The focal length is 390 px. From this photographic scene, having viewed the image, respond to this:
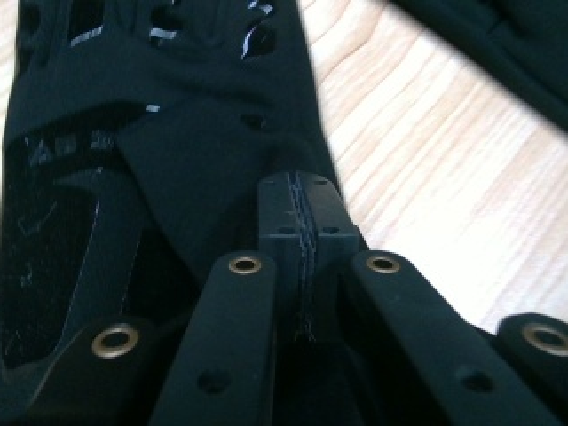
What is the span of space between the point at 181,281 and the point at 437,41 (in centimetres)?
14.5

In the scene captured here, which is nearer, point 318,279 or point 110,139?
point 318,279

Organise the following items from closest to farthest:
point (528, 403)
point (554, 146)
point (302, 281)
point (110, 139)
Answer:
1. point (528, 403)
2. point (302, 281)
3. point (110, 139)
4. point (554, 146)

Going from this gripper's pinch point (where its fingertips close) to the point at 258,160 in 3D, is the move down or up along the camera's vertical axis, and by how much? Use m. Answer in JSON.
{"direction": "up", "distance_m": 0.021}

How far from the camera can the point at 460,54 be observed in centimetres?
16.4

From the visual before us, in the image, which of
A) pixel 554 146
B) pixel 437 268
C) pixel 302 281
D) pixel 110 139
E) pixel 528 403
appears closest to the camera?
pixel 528 403

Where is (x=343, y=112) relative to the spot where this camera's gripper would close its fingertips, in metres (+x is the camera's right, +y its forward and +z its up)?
(0.017, 0.029, 0.043)

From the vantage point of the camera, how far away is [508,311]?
0.399 feet

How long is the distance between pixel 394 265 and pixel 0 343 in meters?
0.090

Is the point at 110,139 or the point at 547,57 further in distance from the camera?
the point at 547,57

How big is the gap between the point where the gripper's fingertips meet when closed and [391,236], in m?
0.032

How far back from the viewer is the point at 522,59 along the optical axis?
0.158 metres

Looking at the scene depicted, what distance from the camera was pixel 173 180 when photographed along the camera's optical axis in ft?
0.331

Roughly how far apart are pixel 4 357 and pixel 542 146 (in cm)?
18.4

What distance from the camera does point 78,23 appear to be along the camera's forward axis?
11.7 cm

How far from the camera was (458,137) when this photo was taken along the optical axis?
0.478 feet

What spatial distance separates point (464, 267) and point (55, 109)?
0.429 ft

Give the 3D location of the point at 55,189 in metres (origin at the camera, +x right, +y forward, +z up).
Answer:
(-0.059, 0.096, 0.006)

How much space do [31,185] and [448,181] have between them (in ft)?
0.425

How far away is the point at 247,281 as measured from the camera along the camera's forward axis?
7.0 cm

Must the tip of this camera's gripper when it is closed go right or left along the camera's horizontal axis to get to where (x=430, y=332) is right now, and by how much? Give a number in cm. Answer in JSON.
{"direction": "right", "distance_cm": 1.7}

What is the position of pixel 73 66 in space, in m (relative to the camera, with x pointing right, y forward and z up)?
(-0.063, 0.111, 0.044)

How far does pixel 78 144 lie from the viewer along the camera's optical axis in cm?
10.0

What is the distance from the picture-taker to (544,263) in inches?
5.13

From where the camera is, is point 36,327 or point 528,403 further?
point 36,327

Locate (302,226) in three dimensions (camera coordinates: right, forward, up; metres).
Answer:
(0.004, 0.085, -0.003)

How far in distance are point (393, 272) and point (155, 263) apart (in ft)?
0.184
